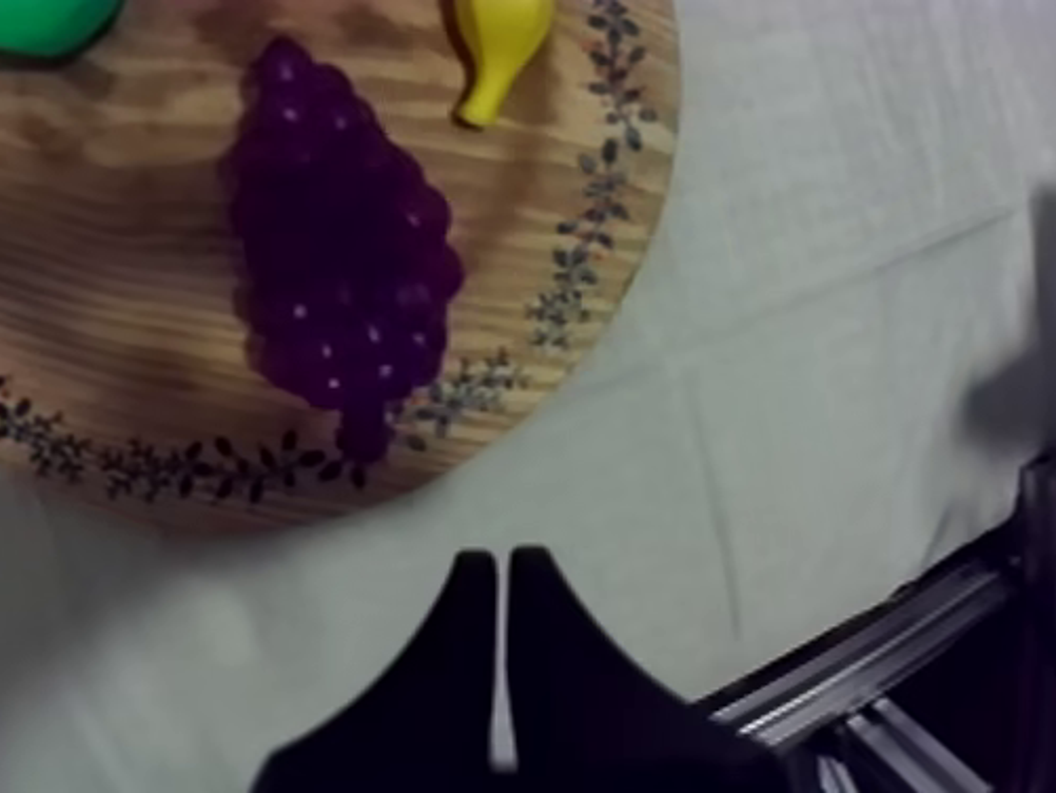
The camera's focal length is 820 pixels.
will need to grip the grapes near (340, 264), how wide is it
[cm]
My estimate is 6.3 centimetres.
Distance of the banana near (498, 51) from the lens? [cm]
Depth: 25.9 centimetres.
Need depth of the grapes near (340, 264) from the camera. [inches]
Maybe 9.1 inches.
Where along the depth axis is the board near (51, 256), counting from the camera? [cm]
Close to 25.8 centimetres.
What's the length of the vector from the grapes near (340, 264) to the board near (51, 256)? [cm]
11.7 centimetres or so.
